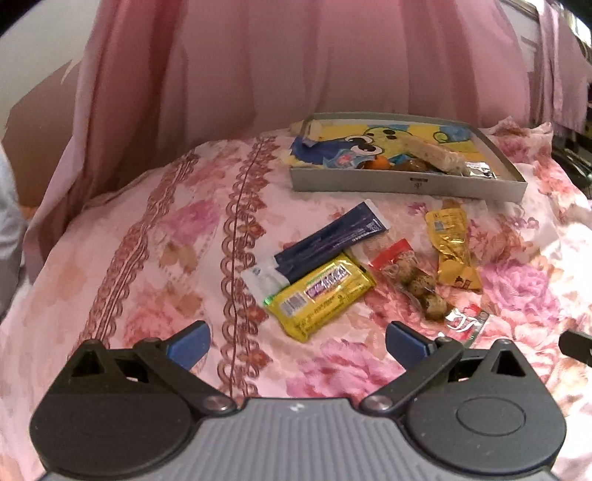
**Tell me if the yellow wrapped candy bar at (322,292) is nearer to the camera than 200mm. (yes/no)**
No

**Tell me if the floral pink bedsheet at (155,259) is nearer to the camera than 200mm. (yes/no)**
No

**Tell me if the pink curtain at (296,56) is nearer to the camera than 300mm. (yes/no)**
No

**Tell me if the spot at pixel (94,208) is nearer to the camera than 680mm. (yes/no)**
Yes

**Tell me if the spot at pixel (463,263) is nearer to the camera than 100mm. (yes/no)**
No

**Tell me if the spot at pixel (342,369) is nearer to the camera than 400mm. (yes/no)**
Yes

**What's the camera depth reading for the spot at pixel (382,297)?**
276mm

